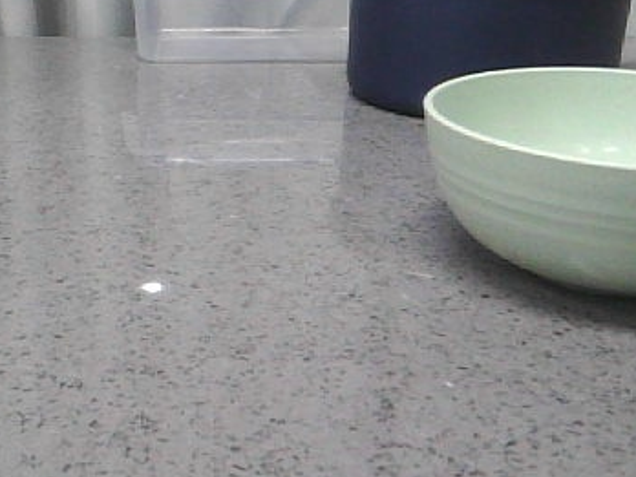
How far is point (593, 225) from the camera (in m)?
0.266
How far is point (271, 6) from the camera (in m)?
0.806
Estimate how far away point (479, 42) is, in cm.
48.0
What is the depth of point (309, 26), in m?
0.772
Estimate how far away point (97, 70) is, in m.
0.783
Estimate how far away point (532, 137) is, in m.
0.374
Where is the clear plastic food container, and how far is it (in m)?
(256, 0), 0.816 m
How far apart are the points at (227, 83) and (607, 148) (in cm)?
32.9
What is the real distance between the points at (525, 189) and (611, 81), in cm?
12.8
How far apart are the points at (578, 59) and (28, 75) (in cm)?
46.0
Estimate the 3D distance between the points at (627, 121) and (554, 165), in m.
0.128
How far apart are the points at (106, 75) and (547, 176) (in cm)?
57.3
